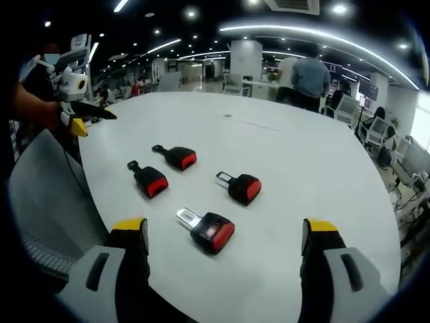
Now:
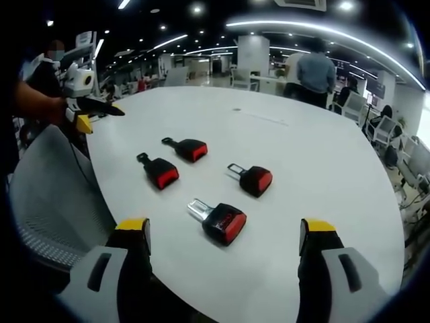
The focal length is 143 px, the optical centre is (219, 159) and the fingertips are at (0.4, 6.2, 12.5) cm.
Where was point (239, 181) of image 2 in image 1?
[228, 189]
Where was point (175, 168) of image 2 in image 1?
[164, 177]
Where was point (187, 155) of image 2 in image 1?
[177, 163]
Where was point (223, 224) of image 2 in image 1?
[211, 233]
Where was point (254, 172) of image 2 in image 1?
[242, 180]
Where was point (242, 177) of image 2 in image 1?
[231, 186]
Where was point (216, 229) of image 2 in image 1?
[204, 239]
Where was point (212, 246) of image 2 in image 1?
[201, 255]
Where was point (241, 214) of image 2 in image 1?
[229, 223]
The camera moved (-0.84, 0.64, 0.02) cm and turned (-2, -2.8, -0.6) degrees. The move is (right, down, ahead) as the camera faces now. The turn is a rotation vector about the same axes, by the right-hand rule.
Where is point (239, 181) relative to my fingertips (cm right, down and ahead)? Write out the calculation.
In image 1: (228, 189)
Lens distortion: small
With the camera's turn undone = (228, 189) rotated by (2, 2.8, 0.6) degrees = (235, 184)
Parallax in x = 235 - 239 = -4 px, too small to triangulate
Estimated depth ≈ 25.8 cm
Right of the camera ≈ 3.8 cm
Down from the camera ≈ 4.0 cm
From the fingertips = (right, down, depth) - fingertips = (3.8, 4.0, 25.8) - (0.4, 6.2, 12.5) = (3.4, -2.2, 13.3) cm
Between the fingers? no
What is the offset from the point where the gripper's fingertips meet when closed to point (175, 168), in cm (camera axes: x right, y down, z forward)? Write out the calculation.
In image 1: (164, 177)
Lens distortion: small
With the camera's turn undone = (164, 177) rotated by (2, 2.8, 0.6) degrees = (172, 171)
Parallax in x = 172 - 175 = -3 px, too small to triangulate
Estimated depth ≈ 26.7 cm
Right of the camera ≈ -8.4 cm
Down from the camera ≈ 1.7 cm
From the fingertips = (right, down, depth) - fingertips = (-8.4, 1.7, 26.7) - (0.4, 6.2, 12.5) = (-8.8, -4.5, 14.2) cm
Between the fingers? no
